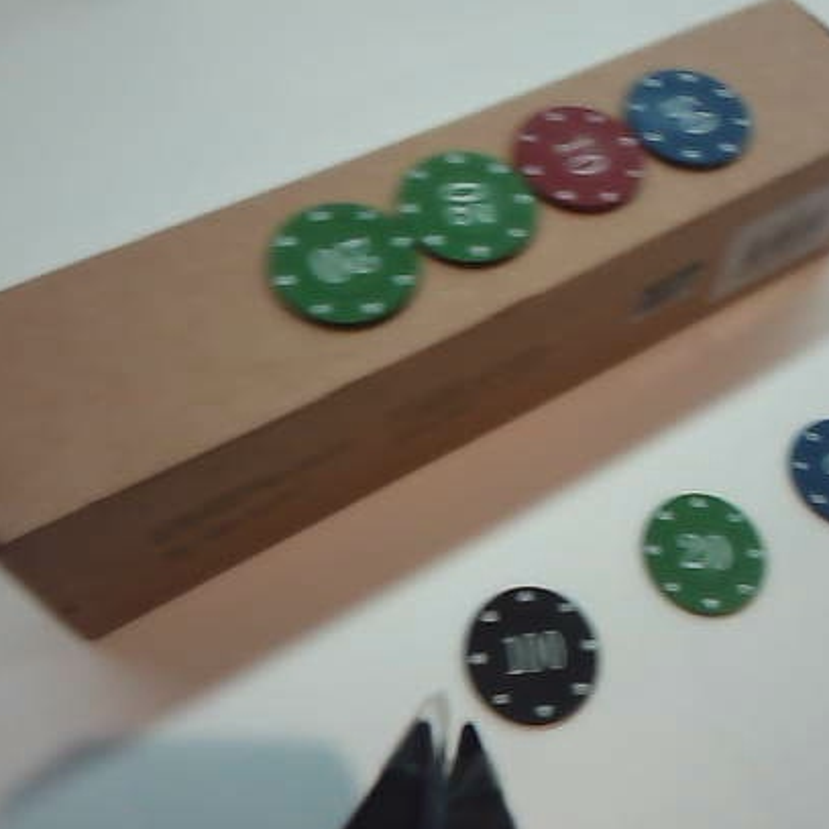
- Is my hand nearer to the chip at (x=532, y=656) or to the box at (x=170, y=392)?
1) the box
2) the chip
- 1
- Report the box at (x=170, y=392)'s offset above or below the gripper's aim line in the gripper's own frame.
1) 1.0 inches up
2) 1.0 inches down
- 2
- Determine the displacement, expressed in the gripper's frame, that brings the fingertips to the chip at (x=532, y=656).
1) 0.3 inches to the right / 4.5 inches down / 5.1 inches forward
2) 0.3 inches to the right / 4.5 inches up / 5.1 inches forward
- 1
